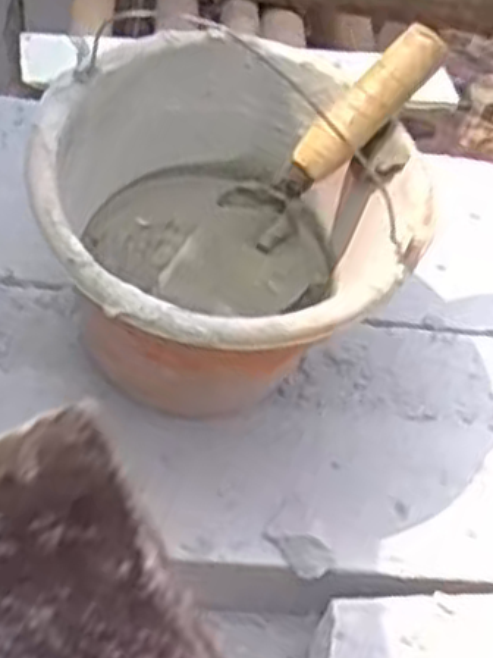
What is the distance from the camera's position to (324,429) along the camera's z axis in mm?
749

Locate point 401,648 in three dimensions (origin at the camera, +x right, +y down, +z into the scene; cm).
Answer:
(9.2, 18.9, 65.9)

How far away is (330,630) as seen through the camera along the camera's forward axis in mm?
676

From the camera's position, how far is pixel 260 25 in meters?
1.297

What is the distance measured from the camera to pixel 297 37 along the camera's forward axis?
4.221 feet

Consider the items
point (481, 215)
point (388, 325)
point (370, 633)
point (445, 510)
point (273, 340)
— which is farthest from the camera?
point (481, 215)

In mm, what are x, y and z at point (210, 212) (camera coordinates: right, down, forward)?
(-26, -85, 765)

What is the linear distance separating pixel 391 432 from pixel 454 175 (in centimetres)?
27.8

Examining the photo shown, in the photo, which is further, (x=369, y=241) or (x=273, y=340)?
(x=369, y=241)

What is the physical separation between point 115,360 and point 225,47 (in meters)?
0.228

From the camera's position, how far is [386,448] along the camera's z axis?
0.752 m

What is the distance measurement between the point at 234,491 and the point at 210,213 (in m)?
0.199

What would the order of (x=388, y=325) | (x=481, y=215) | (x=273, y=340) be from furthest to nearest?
(x=481, y=215)
(x=388, y=325)
(x=273, y=340)

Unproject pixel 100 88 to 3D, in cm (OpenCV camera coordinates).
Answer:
(-9.3, -15.3, 66.3)

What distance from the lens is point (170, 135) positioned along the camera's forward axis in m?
0.744

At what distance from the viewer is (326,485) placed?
723mm

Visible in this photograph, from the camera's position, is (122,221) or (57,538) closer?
(57,538)

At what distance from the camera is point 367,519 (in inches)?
28.12

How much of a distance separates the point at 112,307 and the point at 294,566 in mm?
218

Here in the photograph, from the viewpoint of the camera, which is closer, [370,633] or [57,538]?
[57,538]

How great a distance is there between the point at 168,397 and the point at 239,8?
0.703 metres

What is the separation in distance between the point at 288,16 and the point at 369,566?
2.636 ft

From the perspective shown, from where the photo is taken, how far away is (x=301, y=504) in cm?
70.6
